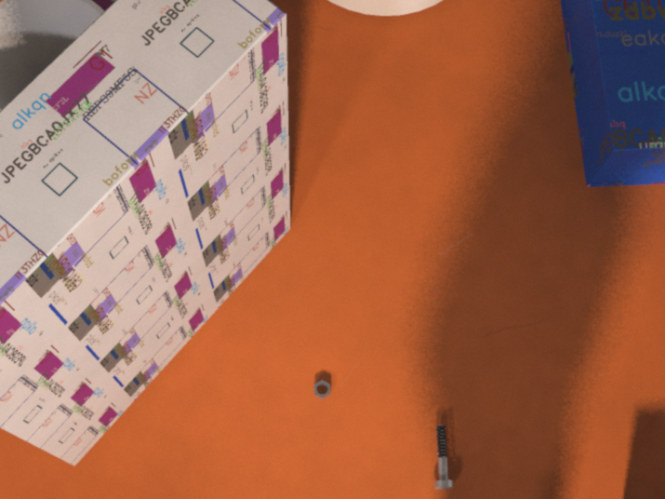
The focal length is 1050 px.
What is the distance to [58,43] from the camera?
0.663 metres

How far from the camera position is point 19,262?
1.240ft

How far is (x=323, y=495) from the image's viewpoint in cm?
61.5

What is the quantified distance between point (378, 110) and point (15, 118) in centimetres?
33.5

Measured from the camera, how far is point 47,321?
42.3 centimetres

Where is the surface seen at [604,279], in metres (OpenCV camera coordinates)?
(0.172, 0.019, 0.661)

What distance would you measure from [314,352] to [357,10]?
0.772 feet

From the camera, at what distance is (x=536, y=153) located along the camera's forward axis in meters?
0.686

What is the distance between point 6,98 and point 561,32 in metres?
0.367

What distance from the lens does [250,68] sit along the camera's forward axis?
421mm

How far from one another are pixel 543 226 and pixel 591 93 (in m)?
0.089

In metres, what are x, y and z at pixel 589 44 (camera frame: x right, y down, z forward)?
(0.162, -0.129, 0.659)

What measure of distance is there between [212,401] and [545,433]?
0.202m

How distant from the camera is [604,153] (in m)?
0.639

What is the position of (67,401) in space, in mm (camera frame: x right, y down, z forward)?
(-131, 75, 518)

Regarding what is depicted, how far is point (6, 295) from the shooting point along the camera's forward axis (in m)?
0.374

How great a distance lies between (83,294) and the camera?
43.6 cm

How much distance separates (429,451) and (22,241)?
1.059ft
